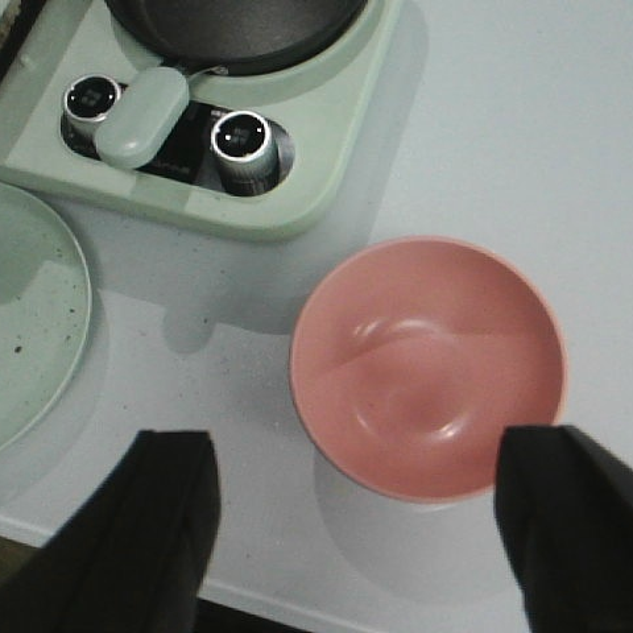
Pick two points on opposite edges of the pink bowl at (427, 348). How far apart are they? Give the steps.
Real size ≈ 13.4 cm
Edges: (331, 460), (515, 272)
Size in pixels = √((515 - 331)² + (460 - 272)²) = 263 px
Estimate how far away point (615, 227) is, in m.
0.404
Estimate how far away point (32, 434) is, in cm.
37.0
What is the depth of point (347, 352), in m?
0.362
